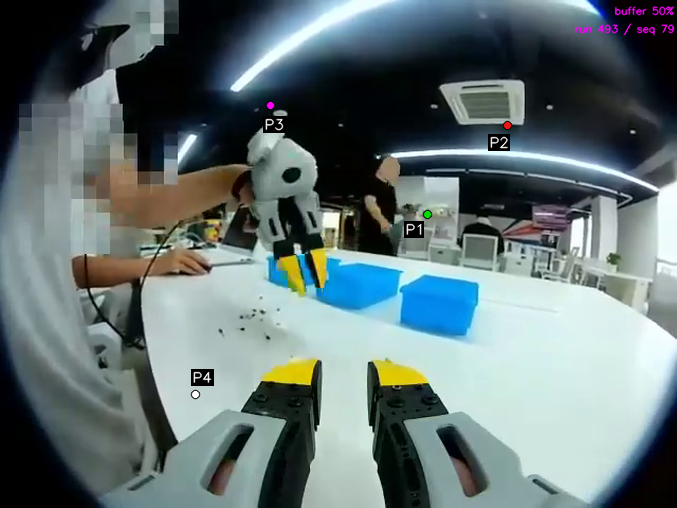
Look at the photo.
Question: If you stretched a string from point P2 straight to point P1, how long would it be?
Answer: 2.24 meters

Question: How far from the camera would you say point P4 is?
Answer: 0.13 meters

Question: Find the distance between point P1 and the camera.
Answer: 3.93 meters

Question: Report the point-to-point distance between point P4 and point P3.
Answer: 3.46 meters

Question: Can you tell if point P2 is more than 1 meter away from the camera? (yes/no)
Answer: Yes

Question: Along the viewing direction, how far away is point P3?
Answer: 2.55 meters

